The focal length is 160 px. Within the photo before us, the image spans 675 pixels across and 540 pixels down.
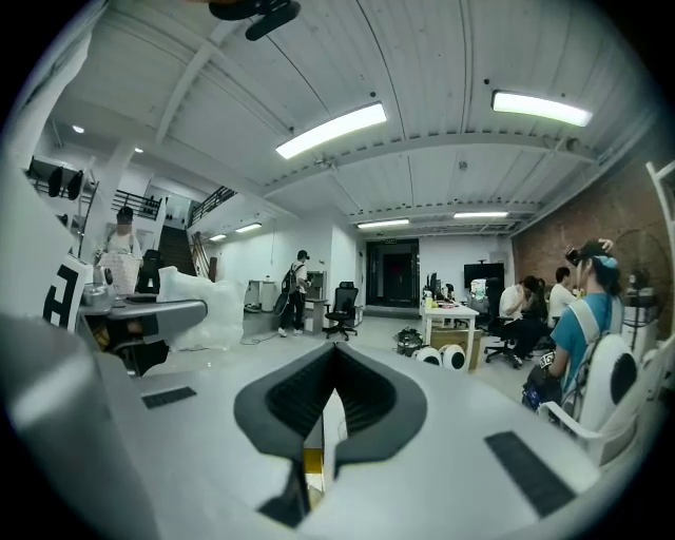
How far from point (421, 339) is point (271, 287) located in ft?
10.563

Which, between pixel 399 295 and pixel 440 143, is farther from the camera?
pixel 399 295

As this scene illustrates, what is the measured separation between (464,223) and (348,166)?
3452mm

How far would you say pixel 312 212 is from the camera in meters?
3.763

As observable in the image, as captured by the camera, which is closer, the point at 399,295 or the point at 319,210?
the point at 319,210

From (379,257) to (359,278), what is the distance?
3.094 feet

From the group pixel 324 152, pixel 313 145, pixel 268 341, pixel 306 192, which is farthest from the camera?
pixel 306 192

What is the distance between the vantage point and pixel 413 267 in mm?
4490

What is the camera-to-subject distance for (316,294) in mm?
3284

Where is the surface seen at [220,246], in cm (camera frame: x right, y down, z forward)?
(-470.8, -85.5, 550.1)

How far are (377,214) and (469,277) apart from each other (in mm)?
3247

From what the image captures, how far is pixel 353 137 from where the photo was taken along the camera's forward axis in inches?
65.96

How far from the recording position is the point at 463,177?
209.6cm

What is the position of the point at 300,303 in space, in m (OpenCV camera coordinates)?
(-0.766, 0.708, 3.069)

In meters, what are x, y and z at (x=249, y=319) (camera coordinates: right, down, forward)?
(-1.718, 0.992, 2.757)

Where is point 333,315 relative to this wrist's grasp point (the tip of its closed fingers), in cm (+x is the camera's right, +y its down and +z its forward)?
(-8.5, 86.7, 284.7)

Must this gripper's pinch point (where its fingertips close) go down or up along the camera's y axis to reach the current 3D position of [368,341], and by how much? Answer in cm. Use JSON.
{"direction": "down", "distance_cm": 128.5}

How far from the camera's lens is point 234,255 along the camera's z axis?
4964 millimetres

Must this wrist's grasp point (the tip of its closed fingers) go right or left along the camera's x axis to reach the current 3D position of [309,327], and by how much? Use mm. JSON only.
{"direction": "left", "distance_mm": 558}

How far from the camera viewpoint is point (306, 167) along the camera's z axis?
7.481 ft

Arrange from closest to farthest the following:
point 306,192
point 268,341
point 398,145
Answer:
point 398,145
point 268,341
point 306,192

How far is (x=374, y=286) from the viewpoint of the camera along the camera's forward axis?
489.9cm

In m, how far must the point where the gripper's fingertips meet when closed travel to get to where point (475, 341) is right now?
2.319

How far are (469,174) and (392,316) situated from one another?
13.277 ft

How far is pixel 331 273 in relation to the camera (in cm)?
340.7

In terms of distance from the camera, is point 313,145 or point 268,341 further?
point 268,341

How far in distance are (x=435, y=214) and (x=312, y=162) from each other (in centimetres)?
279.9
